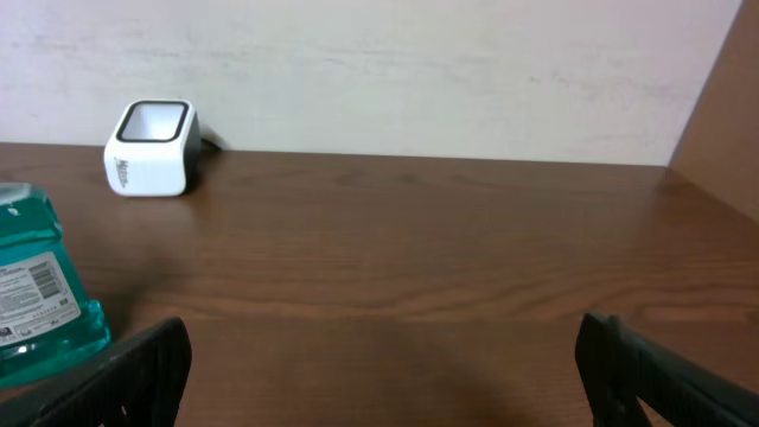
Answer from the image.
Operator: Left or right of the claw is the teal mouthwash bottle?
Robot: Left.
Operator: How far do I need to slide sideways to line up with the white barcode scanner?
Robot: Left 26.2 centimeters.
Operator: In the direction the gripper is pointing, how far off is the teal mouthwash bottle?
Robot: 11.8 centimeters.
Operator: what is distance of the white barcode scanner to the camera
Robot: 44.2 centimeters.
